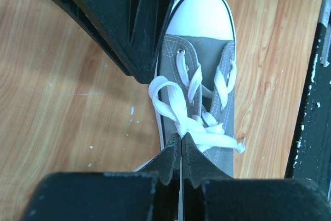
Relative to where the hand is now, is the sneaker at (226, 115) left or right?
Right, judging by the image.
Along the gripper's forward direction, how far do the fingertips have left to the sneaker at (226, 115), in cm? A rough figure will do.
About 3 centimetres.
